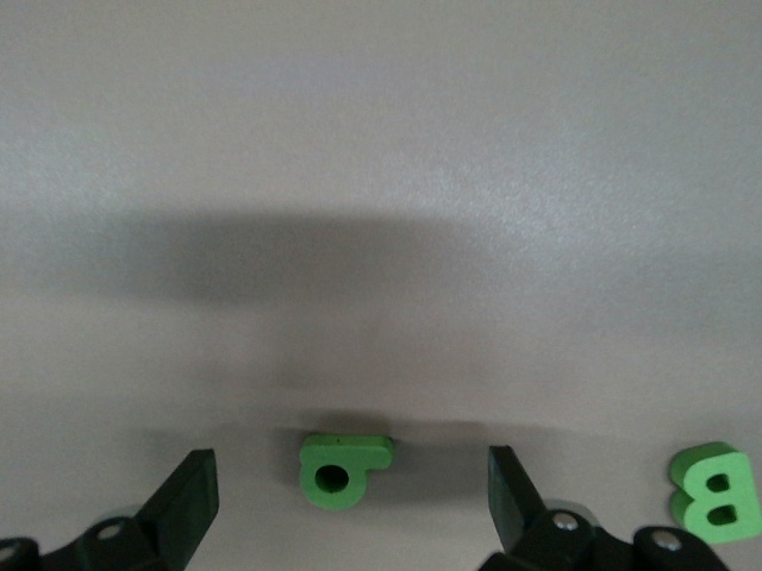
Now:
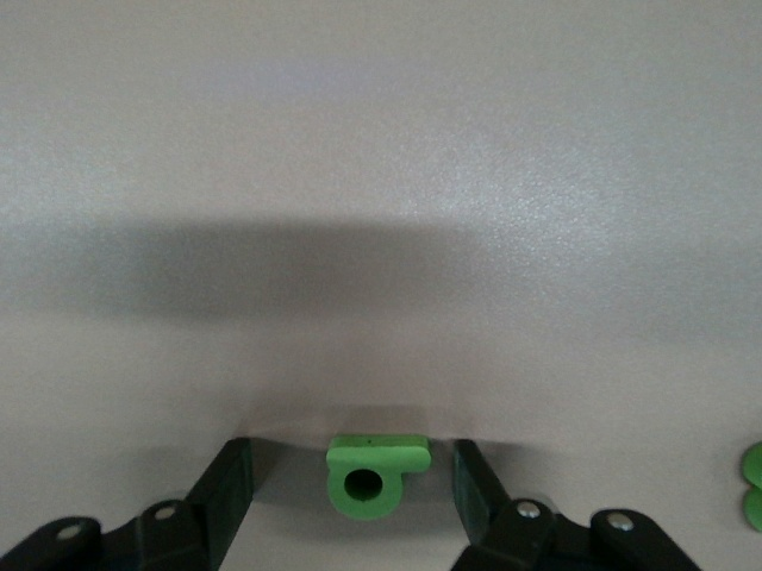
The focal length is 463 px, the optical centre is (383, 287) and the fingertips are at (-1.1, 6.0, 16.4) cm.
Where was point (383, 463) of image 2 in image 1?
[349, 460]
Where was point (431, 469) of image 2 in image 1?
[393, 466]
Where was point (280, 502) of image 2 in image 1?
[261, 479]
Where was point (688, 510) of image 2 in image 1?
[621, 508]
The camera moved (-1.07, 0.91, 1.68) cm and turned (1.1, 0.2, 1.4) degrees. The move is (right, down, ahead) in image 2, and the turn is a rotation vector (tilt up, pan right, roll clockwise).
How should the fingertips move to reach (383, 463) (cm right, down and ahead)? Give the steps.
In image 1: (349, 460)
Lens distortion: small
Corrected for the turn = (349, 460) rotated by (-1.1, -0.2, -1.4) degrees = (351, 471)
Shift in x = 351 − 383 = -32 px
Pixels from centre = 351 − 383 = -32 px
Depth = (focal length × move right − pixels from centre × move ahead) ÷ shift = (463 × (-1.07) − (-32) × 1.68) ÷ (-32) = (-495.41 − (-53.76)) ÷ (-32) = -441.65 ÷ (-32) = 13.8 cm
Right of the camera = (x − centre x) × depth ÷ focal length = (383 − 383) × 13.8 ÷ 463 = 0.0 cm
Down from the camera = (y − centre y) × depth ÷ focal length = (463 − 287) × 13.8 ÷ 463 = 5.2 cm
Offset = (right, down, depth) − fingertips = (0.0, 5.2, 13.8) − (-1.1, 6.0, 16.4) = (1.1, -0.8, -2.6) cm
Between the fingers? yes
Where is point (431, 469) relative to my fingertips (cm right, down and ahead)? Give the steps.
In image 1: (393, 466)
Lens distortion: small
Corrected for the turn = (393, 466) rotated by (-1.1, -0.2, -1.4) degrees = (396, 476)
Shift in x = 396 − 431 = -35 px
Pixels from centre = 396 − 383 = 13 px
Depth = (focal length × move right − pixels from centre × move ahead) ÷ shift = (463 × (-1.07) − 13 × 1.68) ÷ (-35) = (-495.41 − 21.84) ÷ (-35) = -517.25 ÷ (-35) = 14.8 cm
Right of the camera = (x − centre x) × depth ÷ focal length = (431 − 383) × 14.8 ÷ 463 = 1.5 cm
Down from the camera = (y − centre y) × depth ÷ focal length = (469 − 287) × 14.8 ÷ 463 = 5.8 cm
Offset = (right, down, depth) − fingertips = (1.5, 5.8, 14.8) − (-1.1, 6.0, 16.4) = (2.6, -0.2, -1.6) cm
Between the fingers? maybe
